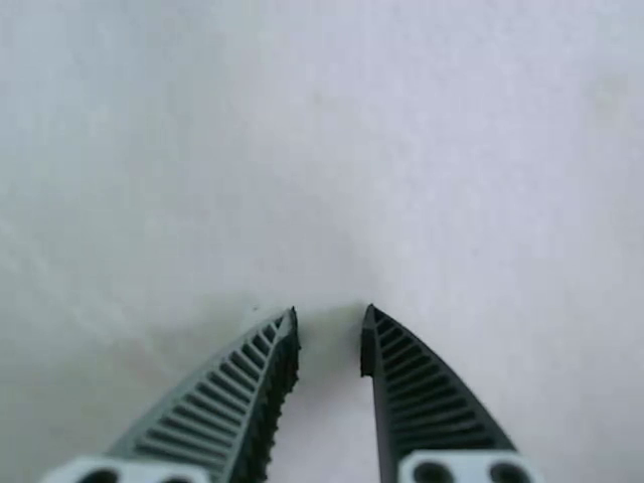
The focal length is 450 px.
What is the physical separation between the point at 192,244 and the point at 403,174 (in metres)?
0.067

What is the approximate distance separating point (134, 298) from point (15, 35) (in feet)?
0.272

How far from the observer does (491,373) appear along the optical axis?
146 millimetres

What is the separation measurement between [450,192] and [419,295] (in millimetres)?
33

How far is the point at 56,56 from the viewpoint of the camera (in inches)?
5.17

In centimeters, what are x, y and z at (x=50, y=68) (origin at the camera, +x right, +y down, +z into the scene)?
(-7.9, -5.3, 13.1)

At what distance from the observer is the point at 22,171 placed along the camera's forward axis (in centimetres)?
13.3

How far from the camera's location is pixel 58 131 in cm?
13.3

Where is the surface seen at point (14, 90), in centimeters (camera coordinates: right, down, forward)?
(-8.9, -4.7, 13.1)

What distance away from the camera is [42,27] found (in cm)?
13.1

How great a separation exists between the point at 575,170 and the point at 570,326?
4.9cm

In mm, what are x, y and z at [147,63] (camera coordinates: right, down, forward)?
(-51, -55, 132)

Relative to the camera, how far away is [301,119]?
0.445ft

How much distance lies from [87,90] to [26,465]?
11.5 centimetres

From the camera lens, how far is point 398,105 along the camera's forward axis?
137mm

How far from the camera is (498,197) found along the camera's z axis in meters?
0.141

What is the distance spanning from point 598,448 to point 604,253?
65 millimetres

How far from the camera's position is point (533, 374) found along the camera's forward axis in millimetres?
146
